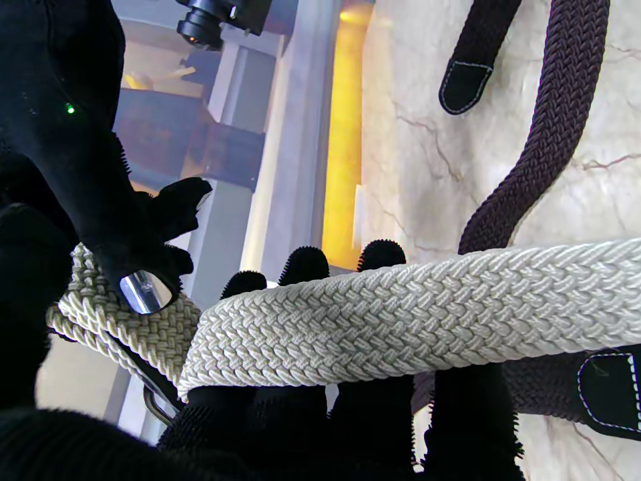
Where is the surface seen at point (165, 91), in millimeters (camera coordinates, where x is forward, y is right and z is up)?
(587, -257, 246)

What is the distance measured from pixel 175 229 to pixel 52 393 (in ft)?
1.083

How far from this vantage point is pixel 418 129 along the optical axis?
0.424 m

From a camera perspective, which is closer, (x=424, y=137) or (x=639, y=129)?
(x=639, y=129)

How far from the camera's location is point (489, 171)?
27.5 cm

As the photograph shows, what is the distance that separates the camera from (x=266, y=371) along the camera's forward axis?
8.8 centimetres

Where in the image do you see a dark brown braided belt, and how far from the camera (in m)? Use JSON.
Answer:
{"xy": [549, 127], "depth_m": 0.192}

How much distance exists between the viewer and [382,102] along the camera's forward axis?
58.5 centimetres

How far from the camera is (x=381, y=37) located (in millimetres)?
644

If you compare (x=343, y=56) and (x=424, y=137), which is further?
(x=343, y=56)

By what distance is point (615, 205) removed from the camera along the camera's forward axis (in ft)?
0.581

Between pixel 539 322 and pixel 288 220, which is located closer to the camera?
pixel 539 322

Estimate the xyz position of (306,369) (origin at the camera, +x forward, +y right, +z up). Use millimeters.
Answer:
(88, -4, -31)

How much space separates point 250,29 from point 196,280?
1.216 feet

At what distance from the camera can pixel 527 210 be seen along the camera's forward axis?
225 millimetres

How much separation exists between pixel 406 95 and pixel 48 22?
1.414ft

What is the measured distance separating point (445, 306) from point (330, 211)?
501 millimetres

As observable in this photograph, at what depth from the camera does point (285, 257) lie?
52.4 centimetres
